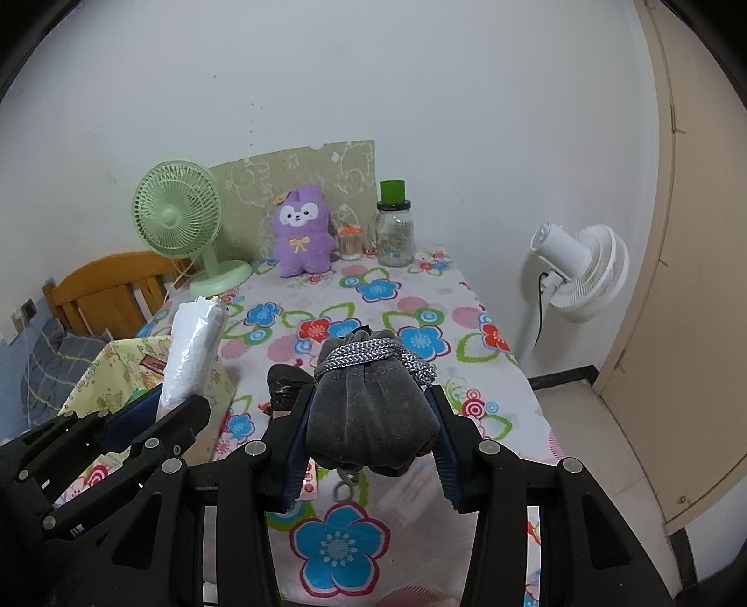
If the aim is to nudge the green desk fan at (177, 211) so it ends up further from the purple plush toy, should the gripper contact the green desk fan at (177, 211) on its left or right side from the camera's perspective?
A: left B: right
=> B
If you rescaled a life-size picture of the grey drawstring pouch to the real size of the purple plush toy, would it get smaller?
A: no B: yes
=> A
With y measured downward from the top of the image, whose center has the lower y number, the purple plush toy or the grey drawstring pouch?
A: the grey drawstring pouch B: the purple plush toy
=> B
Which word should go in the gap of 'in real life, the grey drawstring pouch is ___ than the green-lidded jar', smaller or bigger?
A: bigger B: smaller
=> B
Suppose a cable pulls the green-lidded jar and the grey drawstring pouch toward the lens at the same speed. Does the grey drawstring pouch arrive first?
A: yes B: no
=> A
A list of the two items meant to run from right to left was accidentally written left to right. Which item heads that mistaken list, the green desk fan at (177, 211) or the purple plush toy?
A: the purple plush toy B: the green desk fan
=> B
